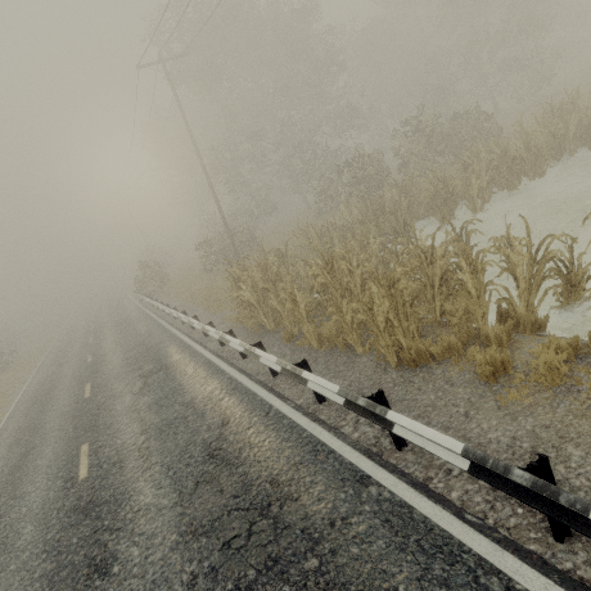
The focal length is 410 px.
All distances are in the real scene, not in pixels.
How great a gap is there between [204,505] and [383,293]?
4.21 m

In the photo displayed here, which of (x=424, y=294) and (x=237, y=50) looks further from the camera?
(x=237, y=50)

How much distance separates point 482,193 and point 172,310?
1228 cm

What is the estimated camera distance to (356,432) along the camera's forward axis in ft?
18.8

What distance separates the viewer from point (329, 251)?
15.7m

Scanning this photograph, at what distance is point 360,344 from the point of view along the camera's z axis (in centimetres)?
801

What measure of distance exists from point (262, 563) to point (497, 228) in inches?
479

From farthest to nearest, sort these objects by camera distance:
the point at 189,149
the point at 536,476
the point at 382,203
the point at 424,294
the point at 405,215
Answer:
the point at 189,149 → the point at 382,203 → the point at 405,215 → the point at 424,294 → the point at 536,476

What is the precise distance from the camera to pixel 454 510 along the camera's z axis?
3.85 meters

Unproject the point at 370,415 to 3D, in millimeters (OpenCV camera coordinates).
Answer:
(881, 1424, 4743)

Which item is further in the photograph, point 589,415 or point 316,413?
point 316,413

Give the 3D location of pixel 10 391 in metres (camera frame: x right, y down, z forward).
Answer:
(-15.81, 5.37, 22.21)

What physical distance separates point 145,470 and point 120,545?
64.4 inches

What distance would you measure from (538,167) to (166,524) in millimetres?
15403

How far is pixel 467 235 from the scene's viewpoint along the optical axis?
10.2 metres

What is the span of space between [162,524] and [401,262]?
760 centimetres

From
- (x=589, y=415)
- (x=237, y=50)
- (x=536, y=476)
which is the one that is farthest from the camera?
(x=237, y=50)

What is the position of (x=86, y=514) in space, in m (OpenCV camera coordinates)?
(-3.39, 3.56, 6.35)

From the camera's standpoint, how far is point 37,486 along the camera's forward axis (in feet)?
27.0

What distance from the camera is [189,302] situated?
73.3 feet

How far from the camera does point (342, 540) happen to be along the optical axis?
13.0ft
